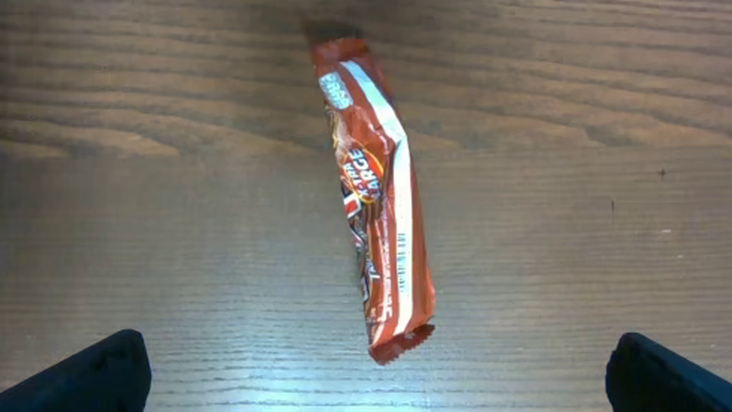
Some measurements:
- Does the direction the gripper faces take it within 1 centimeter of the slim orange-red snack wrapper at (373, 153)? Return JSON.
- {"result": false}
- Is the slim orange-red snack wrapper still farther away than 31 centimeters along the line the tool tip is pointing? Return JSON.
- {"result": false}
